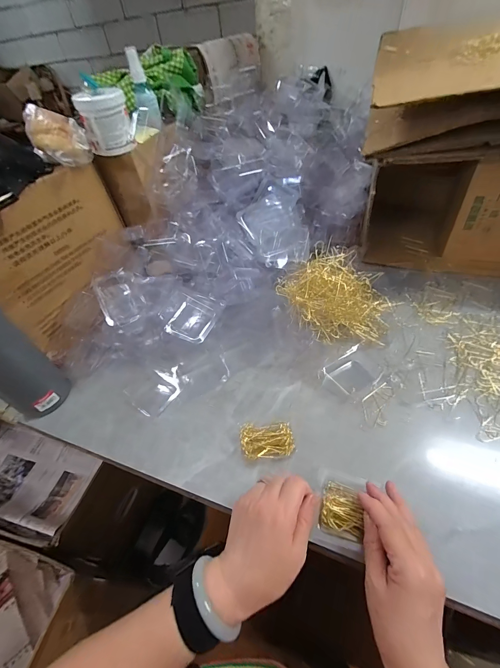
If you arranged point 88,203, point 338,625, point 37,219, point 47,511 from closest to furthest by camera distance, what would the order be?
point 338,625 < point 37,219 < point 88,203 < point 47,511

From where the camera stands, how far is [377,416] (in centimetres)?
42.4

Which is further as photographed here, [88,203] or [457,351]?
[88,203]

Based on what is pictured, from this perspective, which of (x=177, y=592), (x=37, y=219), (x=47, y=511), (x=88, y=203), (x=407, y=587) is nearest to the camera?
(x=407, y=587)

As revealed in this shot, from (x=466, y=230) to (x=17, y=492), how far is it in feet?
4.09

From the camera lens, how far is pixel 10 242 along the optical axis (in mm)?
446

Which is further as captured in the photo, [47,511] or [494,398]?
[47,511]

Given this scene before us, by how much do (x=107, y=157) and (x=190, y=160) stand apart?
5.87 inches

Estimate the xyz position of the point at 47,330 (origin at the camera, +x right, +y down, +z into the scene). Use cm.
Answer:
(-37.3, -0.7, 53.6)

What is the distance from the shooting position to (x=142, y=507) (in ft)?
3.31

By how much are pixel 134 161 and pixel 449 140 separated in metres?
0.53

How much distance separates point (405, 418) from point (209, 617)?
33.1 cm

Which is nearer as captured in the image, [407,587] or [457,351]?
[407,587]

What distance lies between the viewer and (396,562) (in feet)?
0.87

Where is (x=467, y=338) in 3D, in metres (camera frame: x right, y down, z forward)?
(0.371, 0.008, 0.498)

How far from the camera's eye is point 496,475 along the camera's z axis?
0.36m

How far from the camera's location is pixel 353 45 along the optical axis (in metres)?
0.76

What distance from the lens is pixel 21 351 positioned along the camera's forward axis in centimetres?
46.0

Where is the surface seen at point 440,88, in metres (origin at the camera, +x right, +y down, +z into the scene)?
(0.271, -0.349, 0.415)

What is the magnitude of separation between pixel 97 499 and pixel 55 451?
0.19 metres

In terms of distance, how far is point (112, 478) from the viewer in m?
0.80

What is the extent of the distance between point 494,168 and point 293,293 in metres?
0.41

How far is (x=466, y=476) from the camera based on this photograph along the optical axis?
0.36 meters
